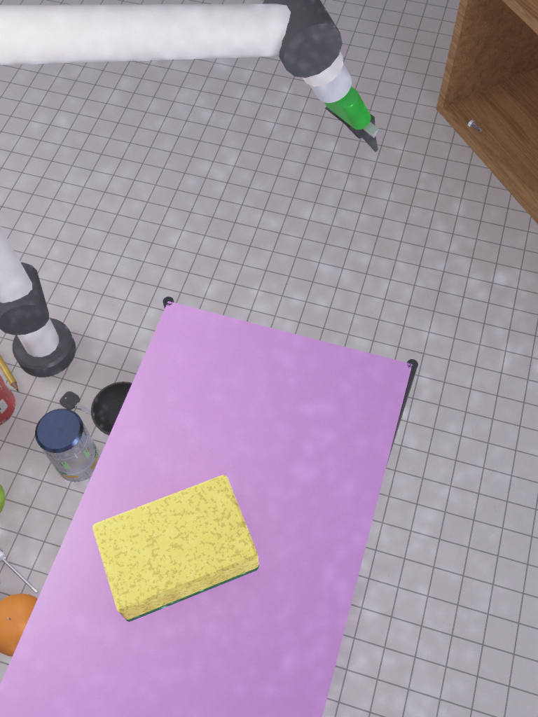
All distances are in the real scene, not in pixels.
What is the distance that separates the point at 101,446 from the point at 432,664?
56.2 centimetres

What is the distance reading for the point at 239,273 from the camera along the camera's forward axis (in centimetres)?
135.5

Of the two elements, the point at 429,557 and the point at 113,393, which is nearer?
the point at 429,557

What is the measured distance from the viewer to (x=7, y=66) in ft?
5.267

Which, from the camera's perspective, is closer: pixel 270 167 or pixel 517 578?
pixel 517 578

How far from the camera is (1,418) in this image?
120.9 cm

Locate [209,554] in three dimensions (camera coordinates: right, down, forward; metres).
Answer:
(-0.039, 0.127, 0.520)

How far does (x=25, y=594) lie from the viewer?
1.052 metres

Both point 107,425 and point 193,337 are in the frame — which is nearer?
point 193,337

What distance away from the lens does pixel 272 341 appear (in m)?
0.635

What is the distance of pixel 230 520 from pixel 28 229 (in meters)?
1.020

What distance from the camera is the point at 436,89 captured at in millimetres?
1556

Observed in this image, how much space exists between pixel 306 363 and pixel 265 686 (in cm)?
23.7

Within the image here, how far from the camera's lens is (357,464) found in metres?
0.584

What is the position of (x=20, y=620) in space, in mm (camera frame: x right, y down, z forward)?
(-316, 333, 1018)

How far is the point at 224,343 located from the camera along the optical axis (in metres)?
0.635

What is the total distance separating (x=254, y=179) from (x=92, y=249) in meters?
0.320
